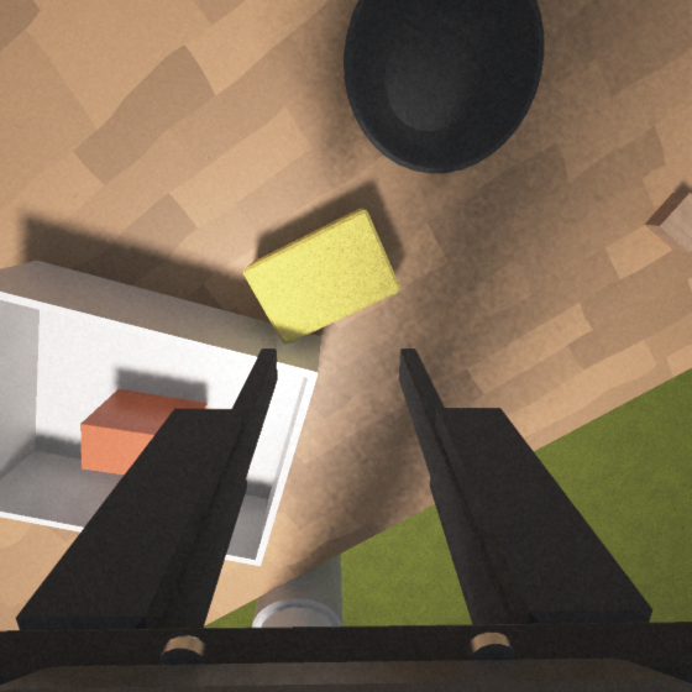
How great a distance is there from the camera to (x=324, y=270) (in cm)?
25.7

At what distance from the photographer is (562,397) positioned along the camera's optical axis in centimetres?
33.8

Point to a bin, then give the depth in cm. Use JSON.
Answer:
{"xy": [105, 361], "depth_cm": 31.2}

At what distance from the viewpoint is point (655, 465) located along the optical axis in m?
1.154

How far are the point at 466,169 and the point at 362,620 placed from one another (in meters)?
1.489

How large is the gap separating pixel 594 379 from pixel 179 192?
34.8 cm

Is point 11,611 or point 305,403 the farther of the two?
point 11,611

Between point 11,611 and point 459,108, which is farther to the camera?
point 11,611

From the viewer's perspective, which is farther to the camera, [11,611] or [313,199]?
[11,611]

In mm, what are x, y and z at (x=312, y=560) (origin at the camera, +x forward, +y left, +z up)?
(395, 33, -208)

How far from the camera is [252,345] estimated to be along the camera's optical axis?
26.0 centimetres

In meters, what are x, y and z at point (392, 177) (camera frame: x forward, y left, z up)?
(0.274, -0.031, 0.114)

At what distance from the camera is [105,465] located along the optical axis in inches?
11.19

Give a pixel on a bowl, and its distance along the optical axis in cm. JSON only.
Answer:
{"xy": [443, 77], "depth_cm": 25.1}

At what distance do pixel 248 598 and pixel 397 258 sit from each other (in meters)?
0.366

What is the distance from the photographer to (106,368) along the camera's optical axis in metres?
0.314

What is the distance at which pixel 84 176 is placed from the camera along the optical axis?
26.8 centimetres

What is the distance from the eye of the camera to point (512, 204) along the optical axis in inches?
11.12

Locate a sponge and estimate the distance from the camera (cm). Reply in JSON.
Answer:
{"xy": [323, 276], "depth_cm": 25.8}

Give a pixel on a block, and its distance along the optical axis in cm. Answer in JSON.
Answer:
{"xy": [125, 428], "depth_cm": 27.7}

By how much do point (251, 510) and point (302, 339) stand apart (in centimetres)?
16.1
